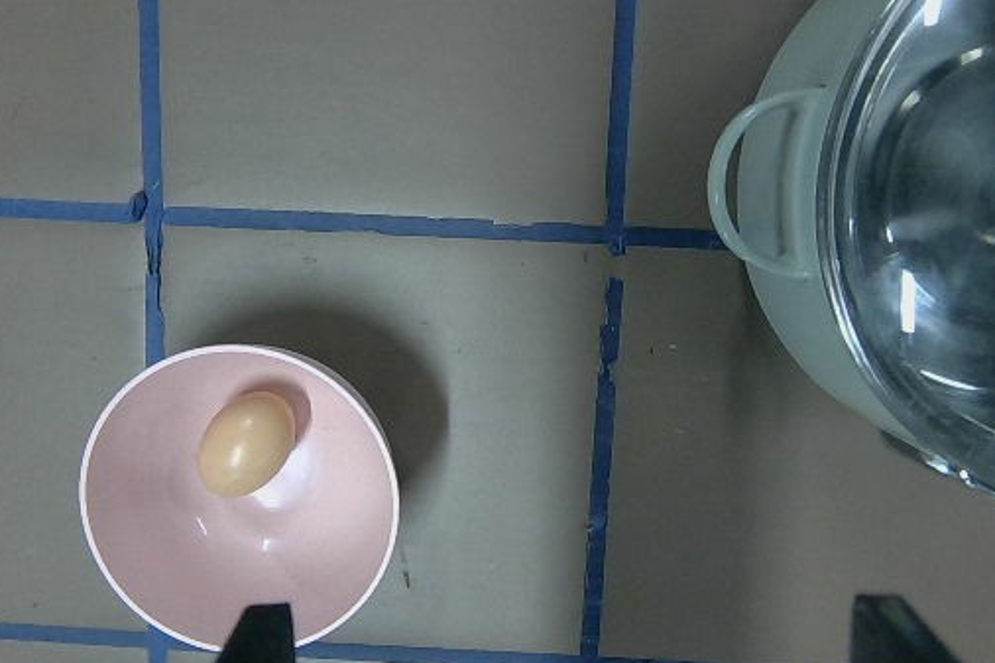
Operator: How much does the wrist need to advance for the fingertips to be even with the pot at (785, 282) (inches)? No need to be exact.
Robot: 9 inches.
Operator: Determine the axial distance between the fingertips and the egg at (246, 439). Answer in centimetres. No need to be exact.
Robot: 28 centimetres.
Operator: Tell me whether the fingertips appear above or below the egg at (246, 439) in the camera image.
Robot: Below.
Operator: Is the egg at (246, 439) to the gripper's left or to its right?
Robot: Left.
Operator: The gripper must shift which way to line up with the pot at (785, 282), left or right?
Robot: Right.
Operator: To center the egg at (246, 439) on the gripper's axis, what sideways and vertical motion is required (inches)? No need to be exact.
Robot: Left by 5 inches and down by 2 inches.
